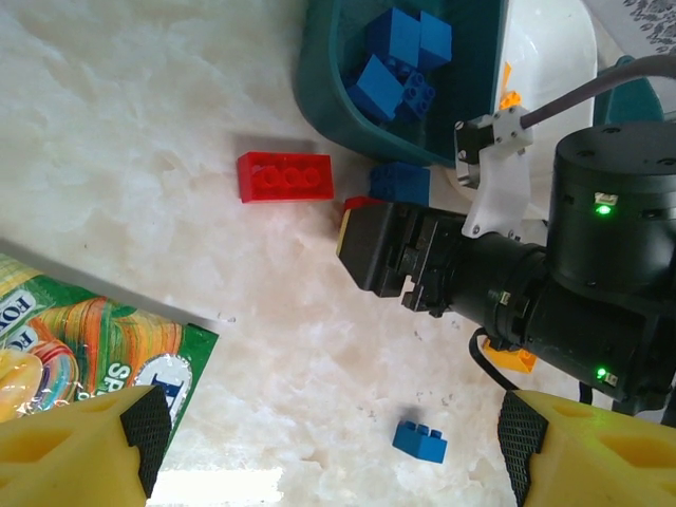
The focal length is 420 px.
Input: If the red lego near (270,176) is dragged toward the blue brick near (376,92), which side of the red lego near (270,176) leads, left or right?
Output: right
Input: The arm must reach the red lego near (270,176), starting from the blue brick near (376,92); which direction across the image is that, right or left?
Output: left
